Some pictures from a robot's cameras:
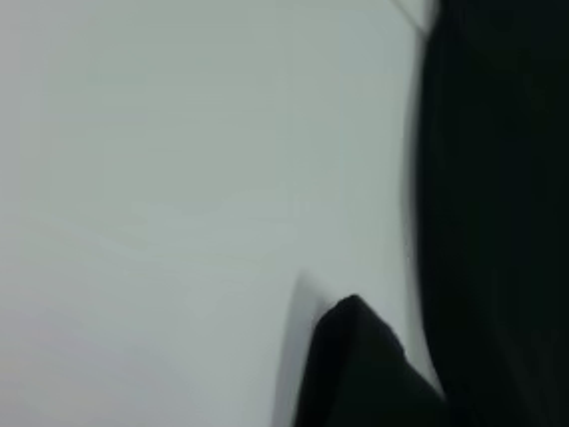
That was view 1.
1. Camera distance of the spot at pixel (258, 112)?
30.8 centimeters
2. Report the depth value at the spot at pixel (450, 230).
36.4 centimeters
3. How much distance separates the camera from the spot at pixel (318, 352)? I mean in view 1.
28.5 centimeters
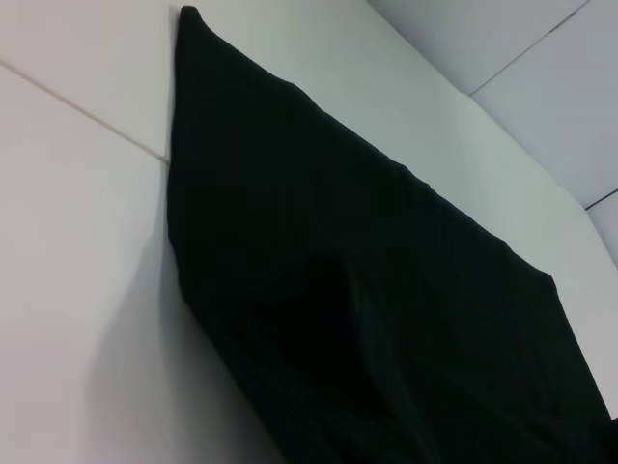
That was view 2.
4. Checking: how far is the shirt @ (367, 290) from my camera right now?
38.4 centimeters
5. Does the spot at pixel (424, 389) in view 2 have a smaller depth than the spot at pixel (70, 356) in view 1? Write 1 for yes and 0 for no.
0
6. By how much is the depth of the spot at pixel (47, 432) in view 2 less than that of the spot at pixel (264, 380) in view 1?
6.6 centimeters
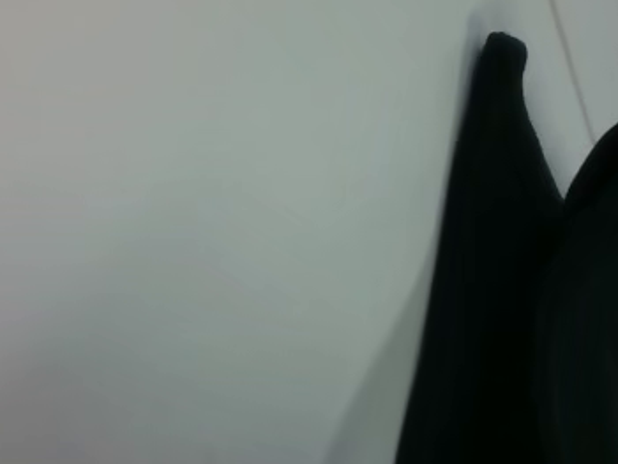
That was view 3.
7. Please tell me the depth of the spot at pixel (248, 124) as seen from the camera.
18.5 centimeters
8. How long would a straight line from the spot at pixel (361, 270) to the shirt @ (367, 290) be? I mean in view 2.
1.8 centimeters
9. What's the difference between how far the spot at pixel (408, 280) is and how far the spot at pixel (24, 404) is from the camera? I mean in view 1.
13.4 centimeters
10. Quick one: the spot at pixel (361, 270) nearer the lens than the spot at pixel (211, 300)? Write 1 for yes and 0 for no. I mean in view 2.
0
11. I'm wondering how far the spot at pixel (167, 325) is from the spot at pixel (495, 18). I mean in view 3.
19.4 centimeters
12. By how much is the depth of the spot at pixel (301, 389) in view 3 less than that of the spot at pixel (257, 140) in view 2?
20.5 centimeters
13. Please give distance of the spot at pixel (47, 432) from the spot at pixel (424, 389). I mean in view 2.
24.2 centimeters
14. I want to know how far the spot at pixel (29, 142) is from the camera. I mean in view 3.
13.6 centimeters
